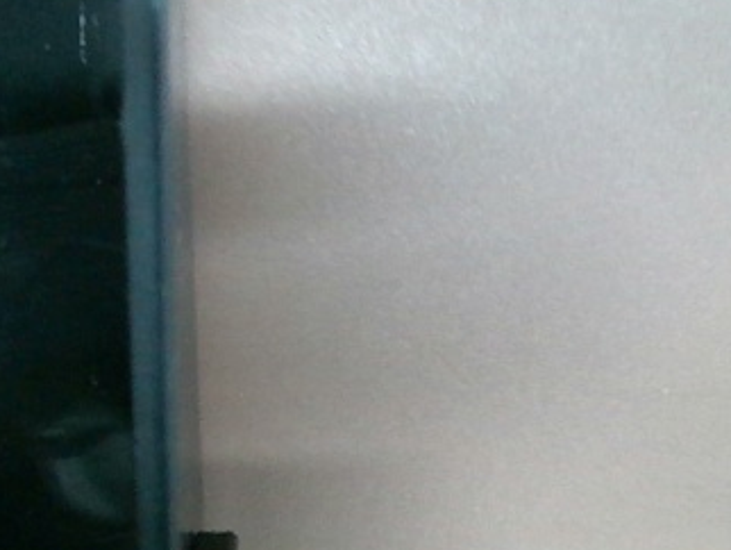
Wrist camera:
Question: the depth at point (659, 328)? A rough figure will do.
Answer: It's 20 centimetres away.

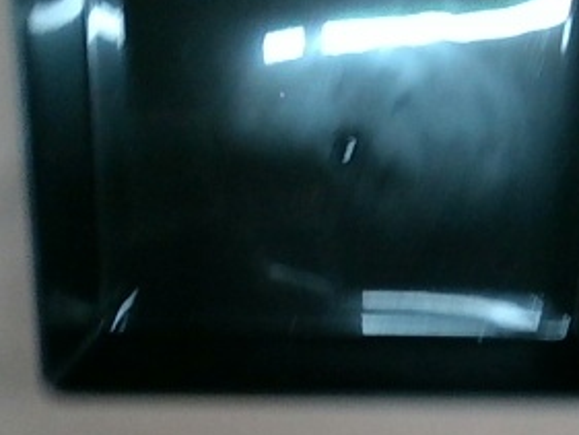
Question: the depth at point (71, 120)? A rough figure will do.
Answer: It's 46 centimetres away.

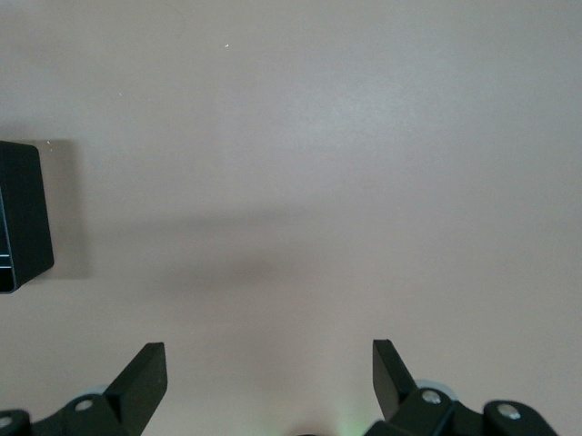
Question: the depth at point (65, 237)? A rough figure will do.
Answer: It's 63 centimetres away.

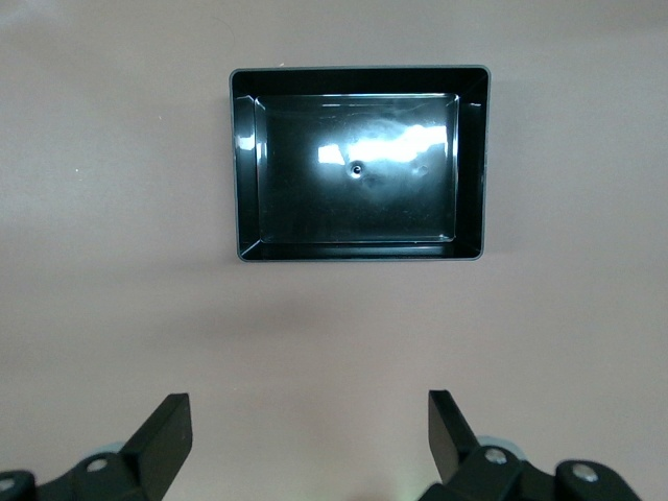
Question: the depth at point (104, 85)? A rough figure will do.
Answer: It's 59 centimetres away.

